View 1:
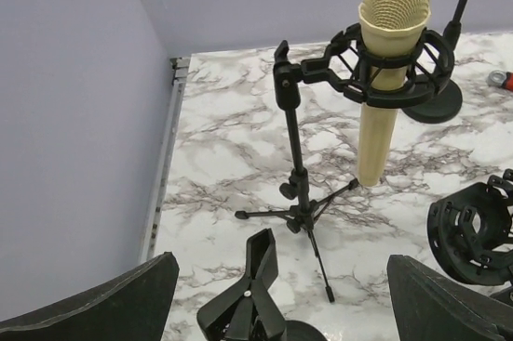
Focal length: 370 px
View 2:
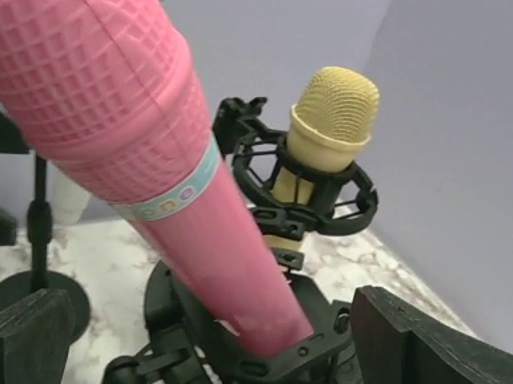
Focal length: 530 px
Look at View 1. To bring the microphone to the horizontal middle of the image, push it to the left.
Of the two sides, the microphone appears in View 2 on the left.
